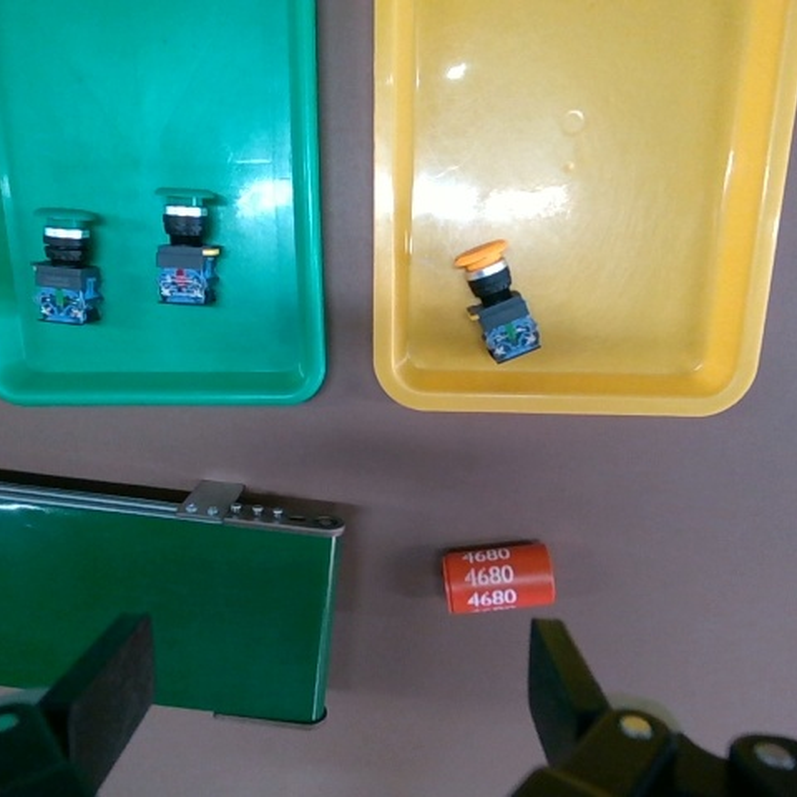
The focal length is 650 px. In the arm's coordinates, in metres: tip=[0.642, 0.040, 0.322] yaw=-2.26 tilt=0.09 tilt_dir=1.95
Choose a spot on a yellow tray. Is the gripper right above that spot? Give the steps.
Yellow tray: pixel (608, 136)
Going straight down, the gripper lands at: (389, 396)
Gap right in the image ≈ 0.150 m
Gap up in the image ≈ 0.181 m
Image right, in the arm's axes = (cos(yaw), sin(yaw)) = (cos(-2.26), sin(-2.26)) = (-0.636, -0.772)
Image up, in the arm's axes = (-sin(yaw), cos(yaw)) = (0.772, -0.636)
Move = gap right * image right + gap up * image up = 0.150 * (-0.636, -0.772) + 0.181 * (0.772, -0.636) = (0.044, -0.231) m
New position = tip + move = (0.642, 0.040) + (0.044, -0.231) = (0.686, -0.191) m
Length of the move = sqrt(0.044^2 + (-0.231)^2) = 0.235 m
Lined up (within 0.02 m)? 0.235 >= 0.02, so no
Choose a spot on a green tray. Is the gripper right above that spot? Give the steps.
Green tray: pixel (80, 103)
Going straight down, the gripper lands at: (389, 396)
Gap right in the image ≈ -0.213 m
Gap up in the image ≈ 0.208 m
Image right, in the arm's axes = (cos(yaw), sin(yaw)) = (cos(-2.26), sin(-2.26)) = (-0.636, -0.772)
Image up, in the arm's axes = (-sin(yaw), cos(yaw)) = (0.772, -0.636)
Move = gap right * image right + gap up * image up = -0.213 * (-0.636, -0.772) + 0.208 * (0.772, -0.636) = (0.296, 0.032) m
New position = tip + move = (0.642, 0.040) + (0.296, 0.032) = (0.938, 0.072) m
Length of the move = sqrt(0.296^2 + 0.032^2) = 0.298 m
Lined up (within 0.02 m)? 0.298 >= 0.02, so no
